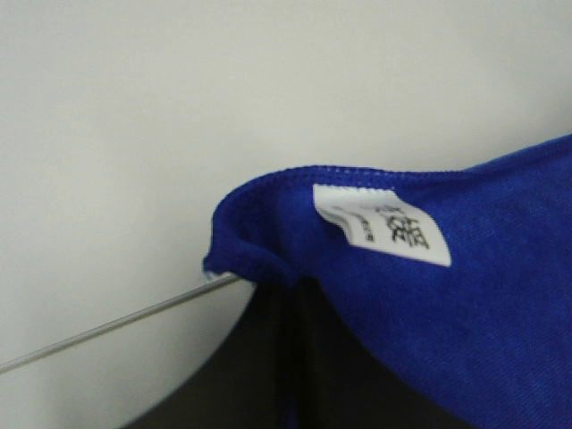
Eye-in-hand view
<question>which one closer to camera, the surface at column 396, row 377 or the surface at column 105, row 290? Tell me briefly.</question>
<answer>the surface at column 396, row 377</answer>
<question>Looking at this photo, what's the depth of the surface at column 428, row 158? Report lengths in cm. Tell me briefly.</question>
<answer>About 25.5 centimeters from the camera.</answer>
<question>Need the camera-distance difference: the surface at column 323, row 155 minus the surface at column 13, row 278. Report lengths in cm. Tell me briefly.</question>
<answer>by 4.8 centimeters</answer>
